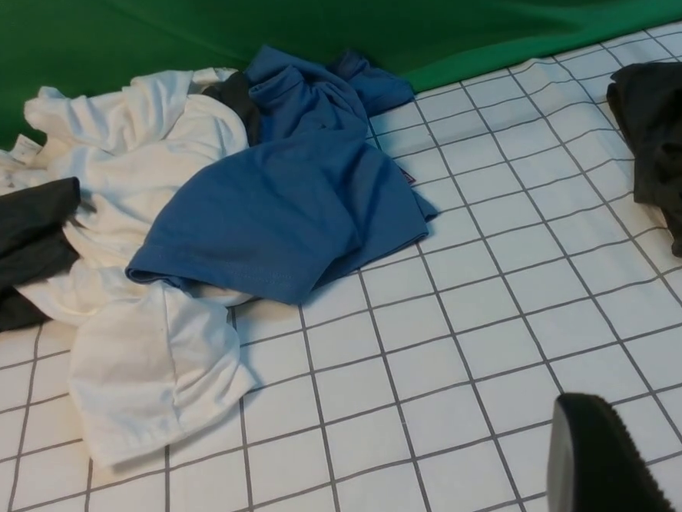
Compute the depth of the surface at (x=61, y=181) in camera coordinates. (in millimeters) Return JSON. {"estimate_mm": 536}
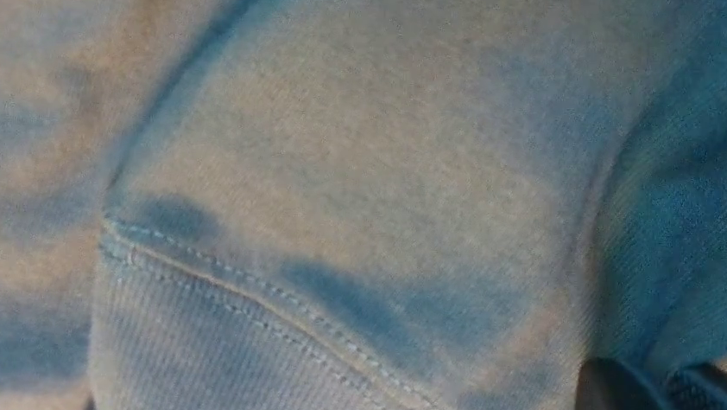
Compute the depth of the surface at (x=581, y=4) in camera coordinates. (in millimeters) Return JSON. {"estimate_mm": 117}
